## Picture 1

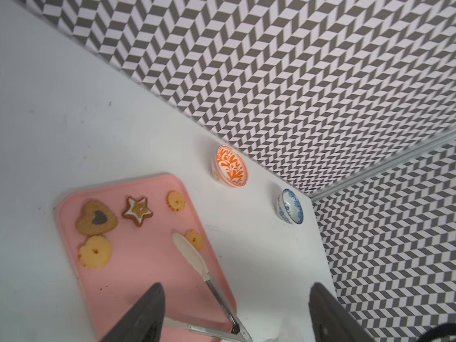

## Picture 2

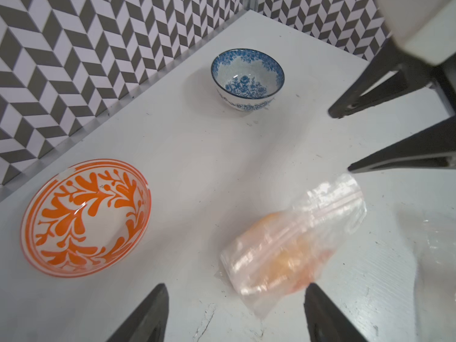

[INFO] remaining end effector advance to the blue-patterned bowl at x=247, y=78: 0.351 meters
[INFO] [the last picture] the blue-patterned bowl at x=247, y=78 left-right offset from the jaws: 0.046 meters right
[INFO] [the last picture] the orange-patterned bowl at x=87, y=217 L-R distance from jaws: 0.169 meters left
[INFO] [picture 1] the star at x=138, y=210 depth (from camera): 0.368 meters
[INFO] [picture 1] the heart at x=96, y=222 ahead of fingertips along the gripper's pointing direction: 0.182 meters
